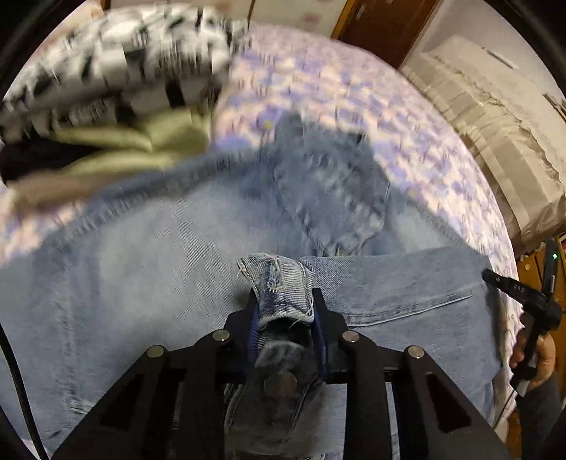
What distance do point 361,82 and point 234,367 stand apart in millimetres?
641

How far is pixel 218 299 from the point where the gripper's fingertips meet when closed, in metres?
0.047

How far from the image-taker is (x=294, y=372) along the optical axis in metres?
0.134

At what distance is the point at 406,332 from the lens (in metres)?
0.166

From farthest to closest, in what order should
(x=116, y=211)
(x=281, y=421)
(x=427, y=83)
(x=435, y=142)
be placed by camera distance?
(x=427, y=83) → (x=435, y=142) → (x=116, y=211) → (x=281, y=421)

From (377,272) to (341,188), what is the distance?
95mm

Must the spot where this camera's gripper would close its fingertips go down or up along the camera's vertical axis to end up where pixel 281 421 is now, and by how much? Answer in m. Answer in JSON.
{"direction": "down", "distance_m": 0.093}

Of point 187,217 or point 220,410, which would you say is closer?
point 220,410

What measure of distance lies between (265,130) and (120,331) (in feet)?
0.831

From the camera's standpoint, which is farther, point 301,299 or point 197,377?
point 301,299

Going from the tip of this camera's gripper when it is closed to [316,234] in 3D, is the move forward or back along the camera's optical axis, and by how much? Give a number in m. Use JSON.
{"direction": "forward", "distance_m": 0.058}

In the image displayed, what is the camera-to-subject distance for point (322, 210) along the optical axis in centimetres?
20.4

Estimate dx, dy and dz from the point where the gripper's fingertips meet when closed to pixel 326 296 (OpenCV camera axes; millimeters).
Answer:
(34, 8, 26)

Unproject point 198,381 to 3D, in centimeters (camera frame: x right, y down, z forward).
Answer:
(-2.6, 4.5, 5.5)

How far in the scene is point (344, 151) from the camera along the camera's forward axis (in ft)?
0.780

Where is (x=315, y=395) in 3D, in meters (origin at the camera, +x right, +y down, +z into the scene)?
(0.024, 0.111, 0.126)

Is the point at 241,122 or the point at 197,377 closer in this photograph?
the point at 197,377

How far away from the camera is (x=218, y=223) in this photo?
0.169m

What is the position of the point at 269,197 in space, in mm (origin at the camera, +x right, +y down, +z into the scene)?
(-10, -37, 186)

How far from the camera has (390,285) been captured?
183 millimetres

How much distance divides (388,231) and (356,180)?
0.212ft

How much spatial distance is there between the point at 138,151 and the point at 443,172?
0.467m

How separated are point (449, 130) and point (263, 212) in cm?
71.8

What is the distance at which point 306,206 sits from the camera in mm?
199

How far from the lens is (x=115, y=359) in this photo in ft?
0.329

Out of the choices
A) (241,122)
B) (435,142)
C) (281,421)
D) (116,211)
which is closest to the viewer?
(281,421)

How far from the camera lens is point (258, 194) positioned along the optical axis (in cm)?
18.5
